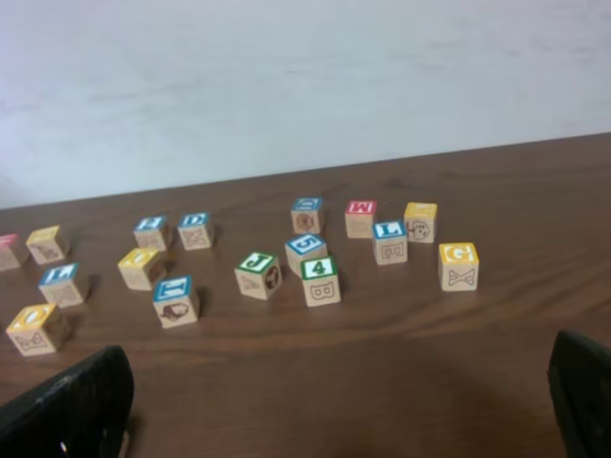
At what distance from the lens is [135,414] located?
0.297m

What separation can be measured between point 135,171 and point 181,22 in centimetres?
22.3

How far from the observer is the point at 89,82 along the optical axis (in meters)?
0.561

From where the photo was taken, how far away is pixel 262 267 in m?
0.373

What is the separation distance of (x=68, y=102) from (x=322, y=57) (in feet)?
1.147

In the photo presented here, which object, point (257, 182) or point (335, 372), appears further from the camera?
point (257, 182)

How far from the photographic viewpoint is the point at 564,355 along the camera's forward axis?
0.280 feet

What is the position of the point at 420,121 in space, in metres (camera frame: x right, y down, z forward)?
(0.169, -0.157, 0.591)

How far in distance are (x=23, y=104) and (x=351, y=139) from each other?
451mm

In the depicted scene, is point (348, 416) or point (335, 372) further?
point (335, 372)

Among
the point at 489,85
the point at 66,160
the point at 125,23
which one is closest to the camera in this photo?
the point at 125,23

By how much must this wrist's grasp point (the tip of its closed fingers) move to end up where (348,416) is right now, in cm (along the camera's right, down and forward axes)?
(2.3, 8.8, 17.3)

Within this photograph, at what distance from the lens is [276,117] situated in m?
0.586

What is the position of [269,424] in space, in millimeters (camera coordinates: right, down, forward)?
(-23, 128, 272)

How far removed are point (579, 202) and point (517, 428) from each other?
0.307 metres

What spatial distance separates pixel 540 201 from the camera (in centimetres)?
45.6

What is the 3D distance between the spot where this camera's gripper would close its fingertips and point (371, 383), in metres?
0.209

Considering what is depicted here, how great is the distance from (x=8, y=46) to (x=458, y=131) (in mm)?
612

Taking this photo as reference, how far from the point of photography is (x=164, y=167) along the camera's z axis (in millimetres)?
625

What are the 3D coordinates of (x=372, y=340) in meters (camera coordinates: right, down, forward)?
(0.053, 0.087, 0.320)

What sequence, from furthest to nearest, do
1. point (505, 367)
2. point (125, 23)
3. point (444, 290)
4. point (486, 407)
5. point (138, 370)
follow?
1. point (125, 23)
2. point (444, 290)
3. point (138, 370)
4. point (505, 367)
5. point (486, 407)

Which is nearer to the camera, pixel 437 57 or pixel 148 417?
pixel 148 417

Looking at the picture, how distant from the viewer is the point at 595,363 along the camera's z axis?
75 mm

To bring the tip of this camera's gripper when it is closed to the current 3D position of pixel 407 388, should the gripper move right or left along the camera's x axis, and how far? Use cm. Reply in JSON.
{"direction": "right", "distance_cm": 6.5}

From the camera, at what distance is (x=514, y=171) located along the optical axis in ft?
1.739

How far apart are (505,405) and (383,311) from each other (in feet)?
0.387

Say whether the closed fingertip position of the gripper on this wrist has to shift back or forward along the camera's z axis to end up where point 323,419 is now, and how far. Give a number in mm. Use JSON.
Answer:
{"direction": "forward", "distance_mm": 174}
